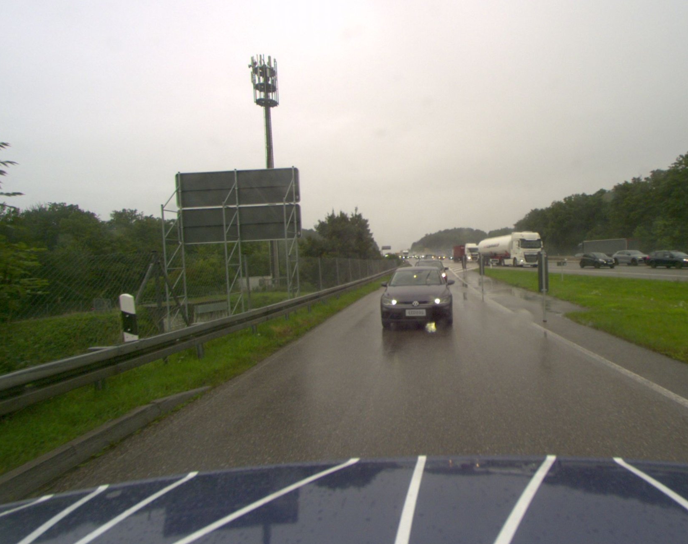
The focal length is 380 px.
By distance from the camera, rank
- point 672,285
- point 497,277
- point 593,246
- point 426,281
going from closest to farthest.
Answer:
1. point 426,281
2. point 672,285
3. point 497,277
4. point 593,246

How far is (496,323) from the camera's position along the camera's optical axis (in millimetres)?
9470

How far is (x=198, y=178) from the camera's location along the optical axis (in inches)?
595

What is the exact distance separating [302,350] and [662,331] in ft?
23.7

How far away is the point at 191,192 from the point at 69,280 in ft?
35.1

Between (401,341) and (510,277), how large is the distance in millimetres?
21124

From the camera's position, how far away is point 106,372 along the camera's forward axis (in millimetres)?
4614

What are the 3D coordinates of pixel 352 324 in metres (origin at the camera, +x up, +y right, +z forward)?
(-1.47, 0.36, 11.03)

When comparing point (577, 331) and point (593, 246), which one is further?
point (593, 246)

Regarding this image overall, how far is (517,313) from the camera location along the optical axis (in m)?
10.6

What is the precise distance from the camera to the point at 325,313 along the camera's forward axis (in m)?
13.0

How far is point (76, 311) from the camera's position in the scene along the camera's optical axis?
5276mm

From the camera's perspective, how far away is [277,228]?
14.6 m

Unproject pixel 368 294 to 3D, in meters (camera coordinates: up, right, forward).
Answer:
(-1.12, 1.40, 19.57)

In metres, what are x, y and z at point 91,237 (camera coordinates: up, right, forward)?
(6.97, -47.43, 86.36)

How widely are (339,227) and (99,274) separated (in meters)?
31.8

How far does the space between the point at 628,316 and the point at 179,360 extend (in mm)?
9584

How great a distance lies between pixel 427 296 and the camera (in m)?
8.95

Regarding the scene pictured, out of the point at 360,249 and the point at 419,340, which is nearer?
the point at 419,340

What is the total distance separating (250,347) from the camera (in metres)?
8.14

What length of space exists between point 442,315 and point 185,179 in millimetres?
11117

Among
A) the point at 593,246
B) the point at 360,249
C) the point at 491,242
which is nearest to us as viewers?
the point at 360,249
